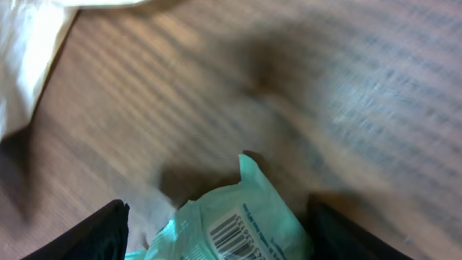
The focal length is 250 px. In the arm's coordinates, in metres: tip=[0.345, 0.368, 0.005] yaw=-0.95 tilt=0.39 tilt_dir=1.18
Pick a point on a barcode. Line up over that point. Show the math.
Barcode: pixel (234, 243)
Spot straight below the gripper: (225, 214)
Error right in the picture ≈ 0.005 m
Error up in the picture ≈ -0.006 m
Picture right, in the arm's axes = (cos(yaw), sin(yaw)) = (cos(-0.95), sin(-0.95)) = (0.582, -0.813)
Picture up, in the arm's axes = (-sin(yaw), cos(yaw)) = (0.813, 0.582)
Move = error right × picture right + error up × picture up = 0.005 × (0.582, -0.813) + (-0.006) × (0.813, 0.582) = (-0.002, -0.008) m
Target = tip + move = (0.345, 0.368) + (-0.002, -0.008) = (0.343, 0.360) m
Distance to move = √((-0.002)² + (-0.008)²) = 0.008 m
Lined up already (within 0.02 m)? 0.008 < 0.02, so yes
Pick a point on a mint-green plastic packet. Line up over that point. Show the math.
Mint-green plastic packet: pixel (237, 226)
Spot straight below the gripper: (225, 214)
Error right in the picture ≈ 0.006 m
Error up in the picture ≈ 0.000 m
Picture right, in the arm's axes = (cos(yaw), sin(yaw)) = (cos(-0.95), sin(-0.95)) = (0.582, -0.813)
Picture up, in the arm's axes = (-sin(yaw), cos(yaw)) = (0.813, 0.582)
Move = error right × picture right + error up × picture up = 0.006 × (0.582, -0.813) + 0.000 × (0.813, 0.582) = (0.003, -0.005) m
Target = tip + move = (0.345, 0.368) + (0.003, -0.005) = (0.348, 0.363) m
Distance to move = √(0.003² + (-0.005)²) = 0.006 m
Lined up already (within 0.02 m)? 0.006 < 0.02, so yes
